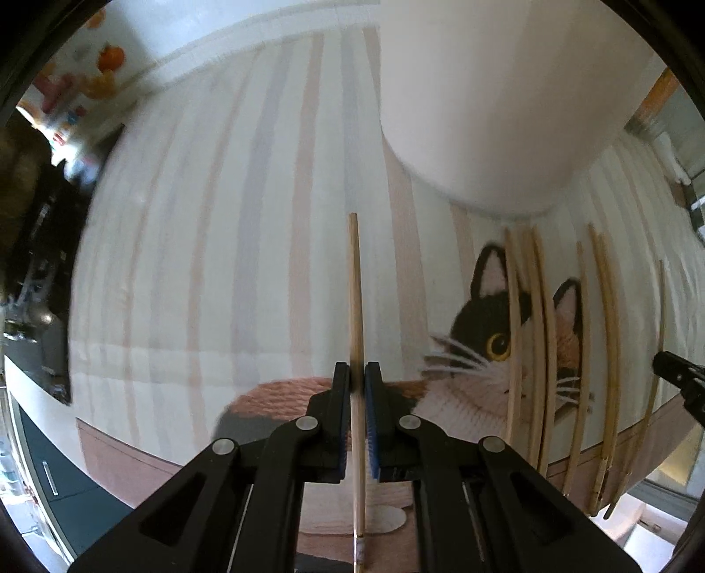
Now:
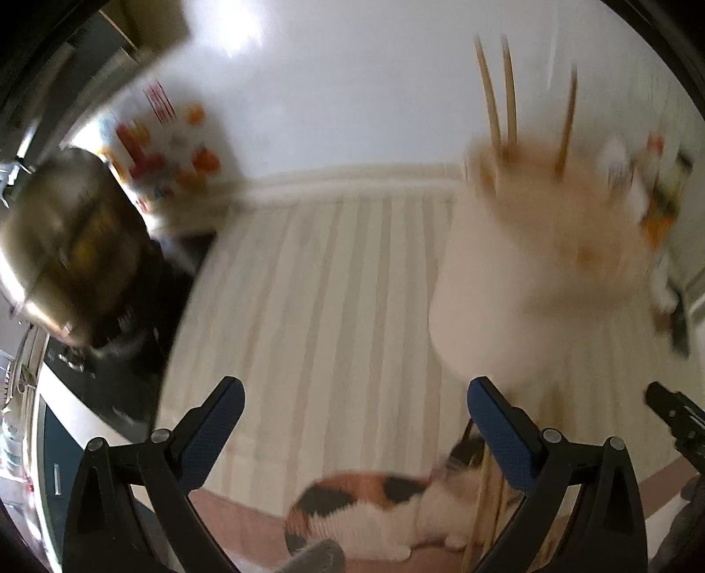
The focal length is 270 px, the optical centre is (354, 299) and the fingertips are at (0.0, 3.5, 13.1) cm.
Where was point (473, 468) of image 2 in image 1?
[495, 360]
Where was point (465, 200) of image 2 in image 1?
out of view
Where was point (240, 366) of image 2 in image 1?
[131, 255]
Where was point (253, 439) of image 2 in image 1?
[145, 350]
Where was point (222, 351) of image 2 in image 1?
[115, 243]
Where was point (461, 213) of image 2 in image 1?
out of view
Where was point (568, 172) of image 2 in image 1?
out of view
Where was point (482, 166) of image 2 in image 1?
out of view
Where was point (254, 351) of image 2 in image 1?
[145, 228]
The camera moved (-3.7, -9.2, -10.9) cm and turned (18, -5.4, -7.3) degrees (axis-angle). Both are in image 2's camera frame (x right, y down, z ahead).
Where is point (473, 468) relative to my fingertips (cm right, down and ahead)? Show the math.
Match in image 1: (495, 360)
Lens distortion: too large to triangulate
Depth by eye ≈ 22.4 cm
Right of the camera ≈ 12.5 cm
Down from the camera ≈ 17.8 cm
From the fingertips = (right, down, depth) - fingertips = (12.5, 17.8, 22.4) - (0.0, 3.5, 13.1) = (12.5, 14.3, 9.3) cm
Between the fingers? no
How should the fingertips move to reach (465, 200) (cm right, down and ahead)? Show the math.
Match in image 1: out of view, so can't triangulate
Depth by eye ≈ 13.7 cm
Right of the camera ≈ 6.4 cm
Down from the camera ≈ -5.7 cm
From the fingertips = (right, down, depth) - fingertips = (6.4, -5.7, 13.7) - (0.0, 3.5, 13.1) = (6.4, -9.2, 0.6) cm
Between the fingers? no
